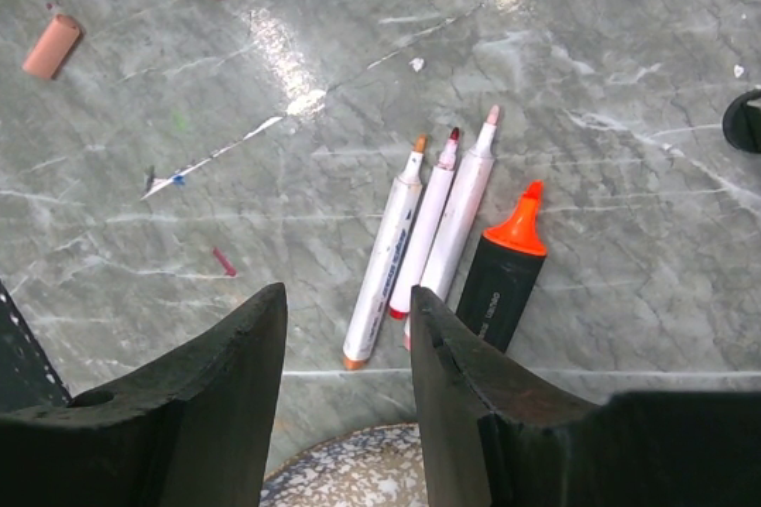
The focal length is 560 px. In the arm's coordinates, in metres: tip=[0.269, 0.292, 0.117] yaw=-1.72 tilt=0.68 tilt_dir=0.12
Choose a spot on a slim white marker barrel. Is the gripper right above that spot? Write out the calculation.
Slim white marker barrel: at (400, 212)
Spot straight below the gripper: (400, 226)
Error right in the image ≈ 0.000 m
Error up in the image ≈ 0.006 m
Image right, in the arm's axes = (cos(yaw), sin(yaw)) = (cos(-1.72), sin(-1.72)) = (-0.149, -0.989)
Image up, in the arm's axes = (-sin(yaw), cos(yaw)) = (0.989, -0.149)
Move = error right * image right + error up * image up = 0.000 * (-0.149, -0.989) + 0.006 * (0.989, -0.149) = (0.006, -0.001) m
New position = tip + move = (0.269, 0.292) + (0.006, -0.001) = (0.275, 0.291) m
Length of the move = sqrt(0.006^2 + (-0.001)^2) = 0.006 m
Lined up (within 0.02 m)? 0.006 < 0.02, so yes
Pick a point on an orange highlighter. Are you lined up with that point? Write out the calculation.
Orange highlighter: at (510, 257)
Spot straight below the gripper: (400, 226)
Error right in the image ≈ 0.046 m
Error up in the image ≈ -0.009 m
Image right, in the arm's axes = (cos(yaw), sin(yaw)) = (cos(-1.72), sin(-1.72)) = (-0.149, -0.989)
Image up, in the arm's axes = (-sin(yaw), cos(yaw)) = (0.989, -0.149)
Move = error right * image right + error up * image up = 0.046 * (-0.149, -0.989) + (-0.009) * (0.989, -0.149) = (-0.016, -0.044) m
New position = tip + move = (0.269, 0.292) + (-0.016, -0.044) = (0.253, 0.248) m
Length of the move = sqrt((-0.016)^2 + (-0.044)^2) = 0.047 m
Lined up (within 0.02 m)? 0.047 >= 0.02, so no
